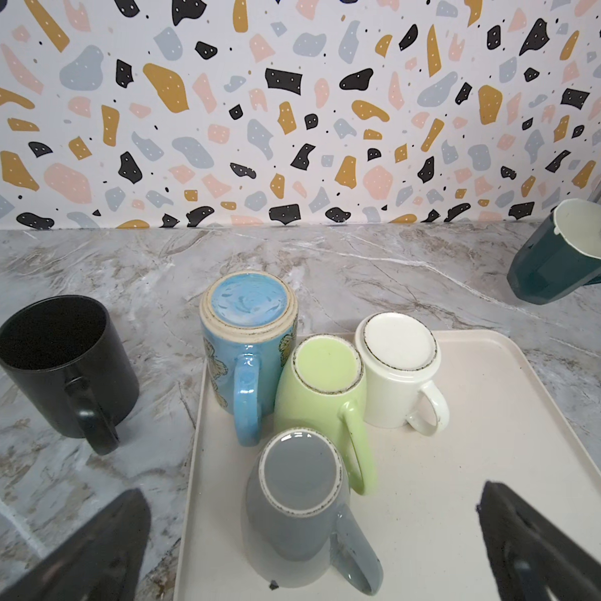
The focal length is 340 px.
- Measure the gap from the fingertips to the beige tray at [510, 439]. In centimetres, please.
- 32.9 centimetres
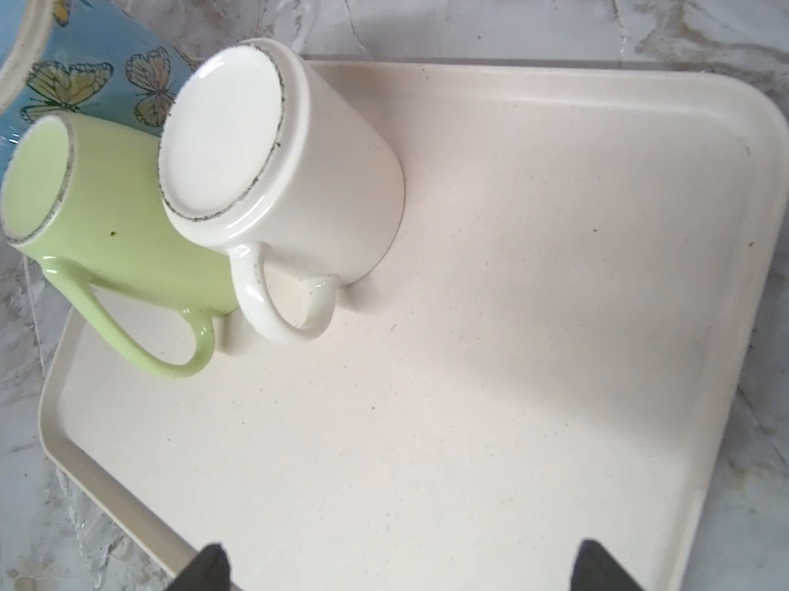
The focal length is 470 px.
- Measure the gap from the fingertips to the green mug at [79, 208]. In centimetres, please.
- 18.6 centimetres
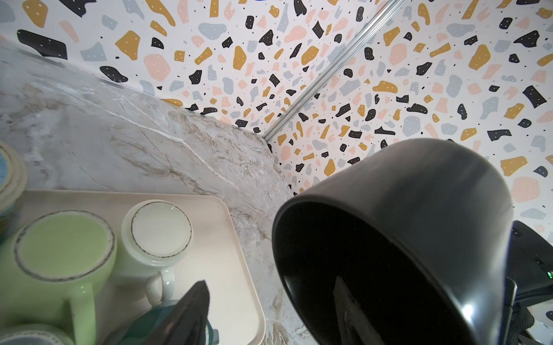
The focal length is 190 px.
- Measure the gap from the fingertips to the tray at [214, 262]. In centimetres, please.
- 28.9 centimetres
